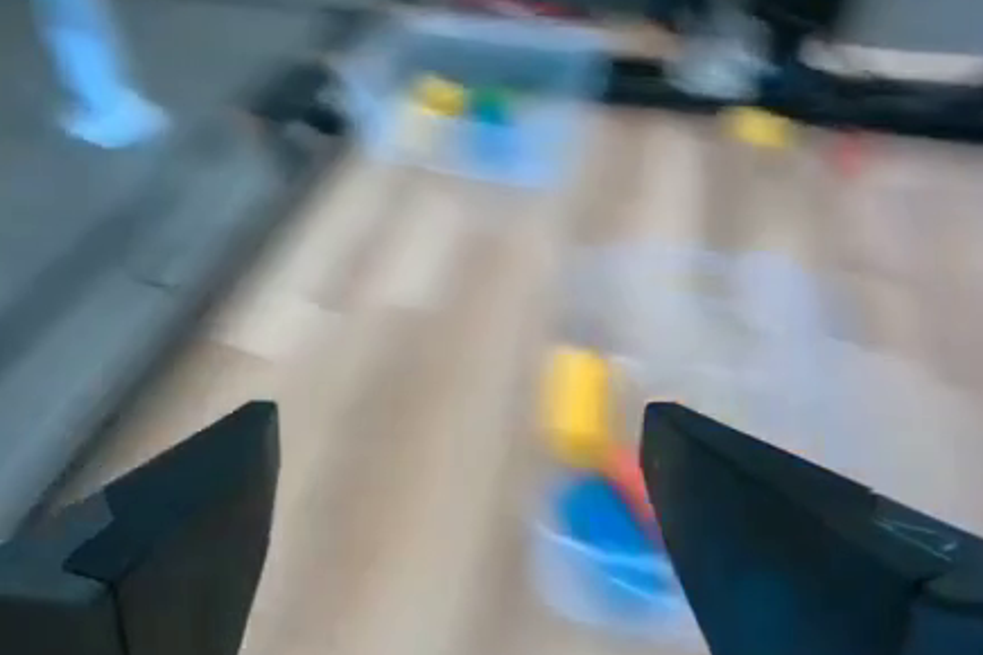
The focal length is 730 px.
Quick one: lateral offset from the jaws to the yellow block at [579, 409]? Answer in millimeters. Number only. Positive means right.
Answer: 86
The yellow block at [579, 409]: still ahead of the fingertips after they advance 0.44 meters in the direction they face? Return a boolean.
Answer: False
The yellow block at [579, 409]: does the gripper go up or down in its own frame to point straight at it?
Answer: down
